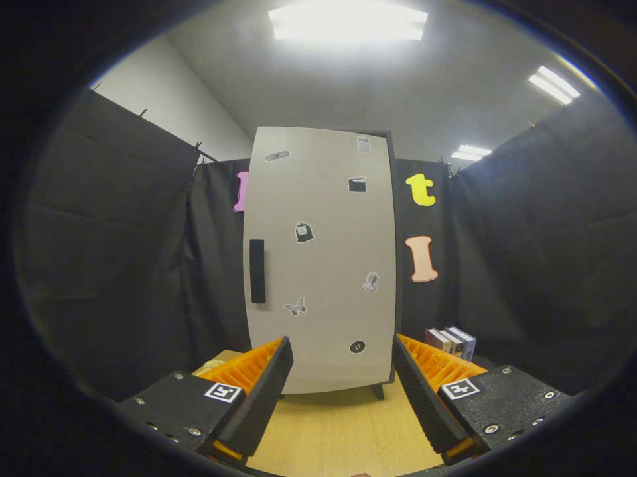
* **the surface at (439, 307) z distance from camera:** 1.023 meters
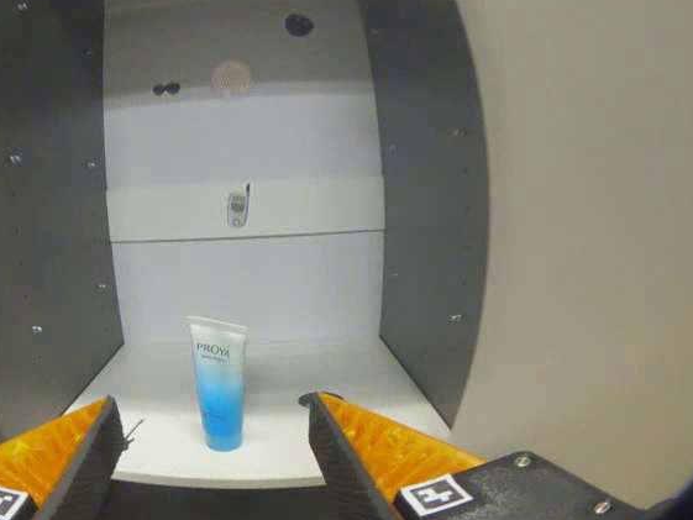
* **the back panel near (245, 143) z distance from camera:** 0.182 meters
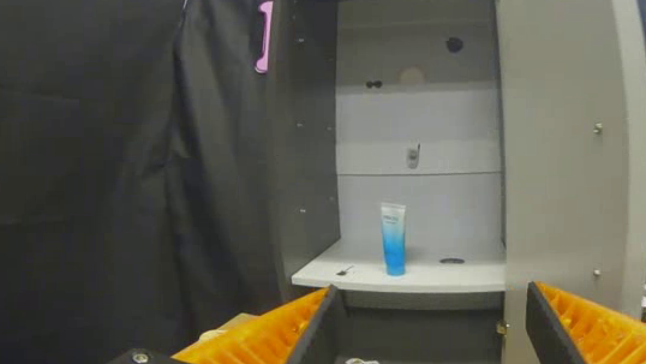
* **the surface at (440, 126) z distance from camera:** 0.311 meters
